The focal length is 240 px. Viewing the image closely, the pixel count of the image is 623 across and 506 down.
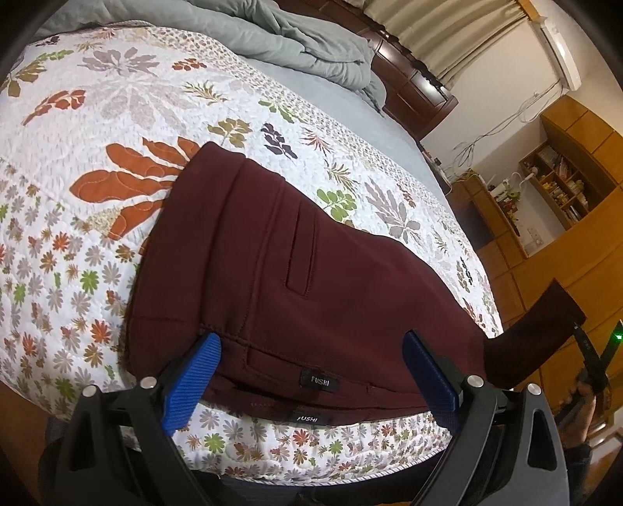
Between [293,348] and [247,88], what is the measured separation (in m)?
0.496

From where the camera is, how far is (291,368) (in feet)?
0.429

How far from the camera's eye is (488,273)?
1601 millimetres

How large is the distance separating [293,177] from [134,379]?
0.935ft

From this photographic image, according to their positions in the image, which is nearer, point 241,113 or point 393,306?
point 393,306

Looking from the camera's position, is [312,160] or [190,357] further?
[312,160]

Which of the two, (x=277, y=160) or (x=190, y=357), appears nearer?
(x=190, y=357)

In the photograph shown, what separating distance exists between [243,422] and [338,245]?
6.62 inches

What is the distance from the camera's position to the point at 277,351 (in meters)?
0.130

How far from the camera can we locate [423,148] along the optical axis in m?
1.787

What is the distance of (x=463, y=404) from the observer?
0.192 ft

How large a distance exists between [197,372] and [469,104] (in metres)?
2.622

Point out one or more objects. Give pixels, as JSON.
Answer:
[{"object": "floral quilt", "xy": [116, 129]}]

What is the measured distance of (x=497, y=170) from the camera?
6.568ft

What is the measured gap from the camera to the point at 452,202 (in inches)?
86.93

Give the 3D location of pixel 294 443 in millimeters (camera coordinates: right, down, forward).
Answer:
(-12, 133, 141)

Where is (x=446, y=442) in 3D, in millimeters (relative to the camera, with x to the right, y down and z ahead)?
(202, 266, 240)

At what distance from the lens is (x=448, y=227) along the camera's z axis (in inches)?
28.40
